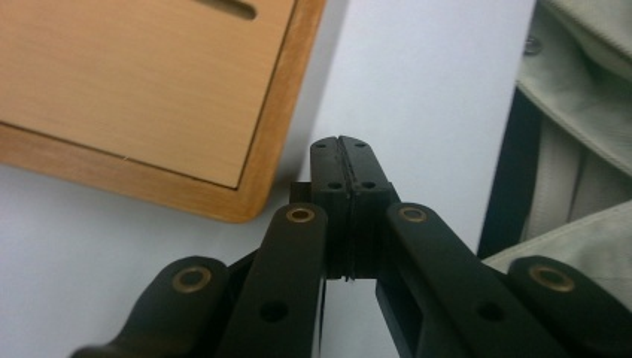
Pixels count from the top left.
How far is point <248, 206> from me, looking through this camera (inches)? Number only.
4.1
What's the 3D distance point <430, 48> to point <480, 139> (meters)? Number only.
0.043
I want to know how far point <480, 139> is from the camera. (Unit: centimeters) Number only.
13.4
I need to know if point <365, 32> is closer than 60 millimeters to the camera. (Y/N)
N
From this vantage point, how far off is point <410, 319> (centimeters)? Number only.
7.0
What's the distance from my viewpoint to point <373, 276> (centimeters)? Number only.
8.7
